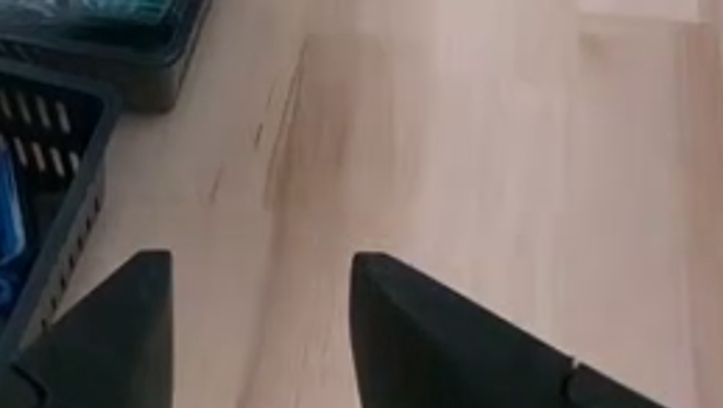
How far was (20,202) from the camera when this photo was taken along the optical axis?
274 millimetres

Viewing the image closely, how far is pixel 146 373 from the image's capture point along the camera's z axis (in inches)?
3.23

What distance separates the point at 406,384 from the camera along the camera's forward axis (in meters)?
0.09

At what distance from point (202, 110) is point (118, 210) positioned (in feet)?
0.15

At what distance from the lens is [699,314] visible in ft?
0.94

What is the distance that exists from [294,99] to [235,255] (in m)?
0.06

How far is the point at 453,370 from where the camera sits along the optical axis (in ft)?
0.26

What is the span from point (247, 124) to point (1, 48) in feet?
0.29

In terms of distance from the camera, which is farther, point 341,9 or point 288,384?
point 341,9

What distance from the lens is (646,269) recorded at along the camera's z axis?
0.29 metres

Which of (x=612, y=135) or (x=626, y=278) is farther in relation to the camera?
(x=612, y=135)

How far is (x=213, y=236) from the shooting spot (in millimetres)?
290

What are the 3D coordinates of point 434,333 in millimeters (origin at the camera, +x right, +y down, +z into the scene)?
(6, 11, 84)

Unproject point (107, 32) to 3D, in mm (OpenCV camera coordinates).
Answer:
(-93, -63, 318)

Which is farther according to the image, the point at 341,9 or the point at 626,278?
the point at 341,9

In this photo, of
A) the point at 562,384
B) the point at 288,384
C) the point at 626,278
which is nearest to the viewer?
the point at 562,384

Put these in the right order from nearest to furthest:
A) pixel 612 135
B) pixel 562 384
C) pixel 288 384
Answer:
pixel 562 384 → pixel 288 384 → pixel 612 135

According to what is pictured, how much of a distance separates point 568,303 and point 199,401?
113 millimetres

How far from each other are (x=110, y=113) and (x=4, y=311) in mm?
76

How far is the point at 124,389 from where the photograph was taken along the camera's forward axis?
2.81 inches

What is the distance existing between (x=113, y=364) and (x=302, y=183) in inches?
8.94

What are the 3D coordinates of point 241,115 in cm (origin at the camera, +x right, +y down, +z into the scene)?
(-4.2, -3.1, 31.1)

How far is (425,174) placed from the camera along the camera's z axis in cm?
30.4
